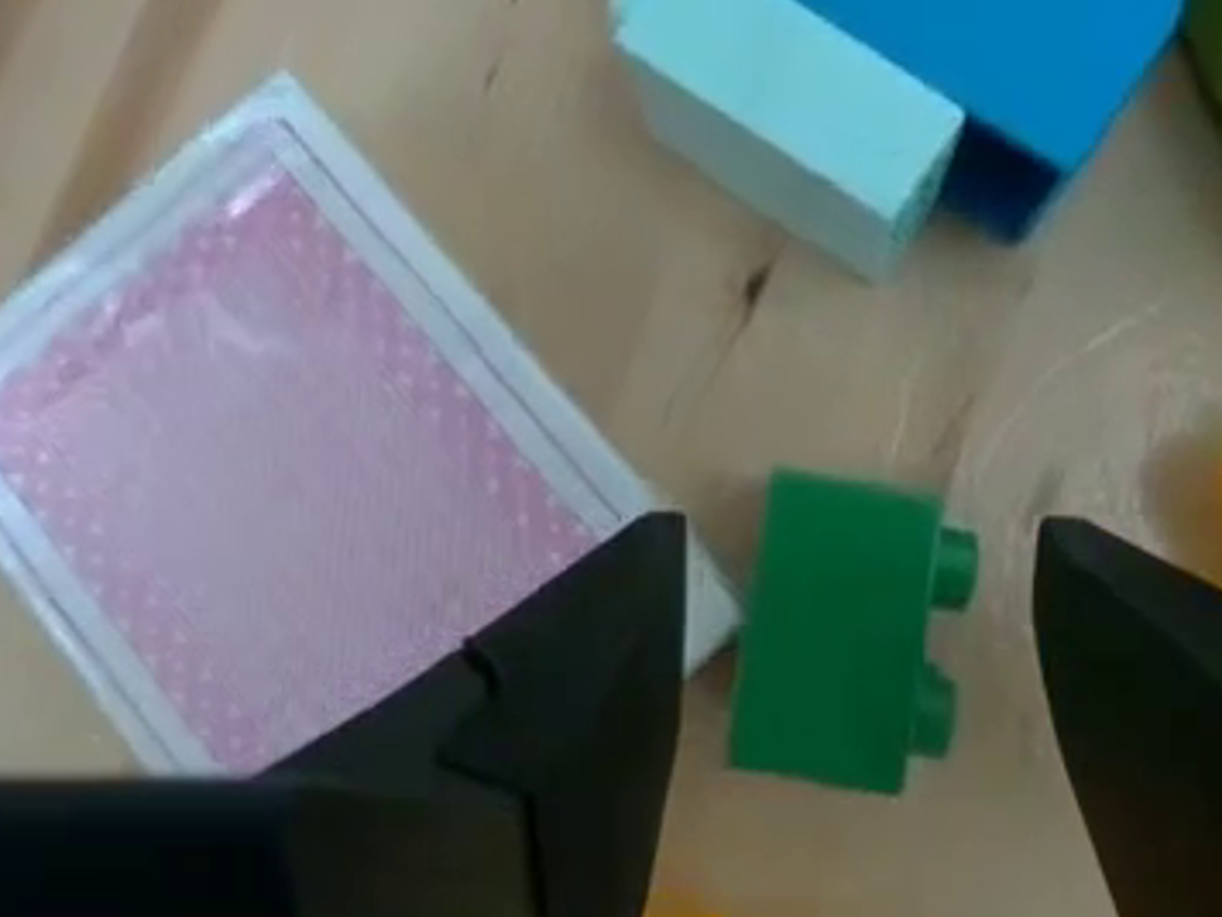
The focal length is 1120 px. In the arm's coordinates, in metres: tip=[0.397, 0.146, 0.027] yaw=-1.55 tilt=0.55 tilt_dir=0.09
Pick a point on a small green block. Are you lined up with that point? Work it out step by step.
Small green block: at (846, 626)
Where the gripper would land: (863, 558)
Error right in the picture ≈ -0.001 m
Error up in the picture ≈ -0.007 m
Picture right, in the arm's axes = (cos(yaw), sin(yaw)) = (cos(-1.55), sin(-1.55)) = (0.021, -1.000)
Picture up, in the arm's axes = (-sin(yaw), cos(yaw)) = (1.000, 0.021)
Move = error right · picture right + error up · picture up = -0.001 · (0.021, -1.000) + (-0.007) · (1.000, 0.021) = (-0.007, 0.001) m
Goal = tip + move = (0.397, 0.146) + (-0.007, 0.001) = (0.390, 0.147) m
Distance to move = √((-0.007)² + 0.001²) = 0.007 m
Lined up (within 0.02 m)? 0.007 < 0.02, so yes
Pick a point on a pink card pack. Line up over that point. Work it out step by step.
Pink card pack: at (296, 465)
Where the gripper would land: (863, 558)
Error right in the picture ≈ -0.067 m
Error up in the picture ≈ 0.010 m
Picture right, in the arm's axes = (cos(yaw), sin(yaw)) = (cos(-1.55), sin(-1.55)) = (0.021, -1.000)
Picture up, in the arm's axes = (-sin(yaw), cos(yaw)) = (1.000, 0.021)
Move = error right · picture right + error up · picture up = -0.067 · (0.021, -1.000) + 0.010 · (1.000, 0.021) = (0.009, 0.067) m
Goal = tip + move = (0.397, 0.146) + (0.009, 0.067) = (0.406, 0.213) m
Distance to move = √(0.009² + 0.067²) = 0.068 m
Lined up before moving (within 0.02 m)? 0.068 ≥ 0.02, so no
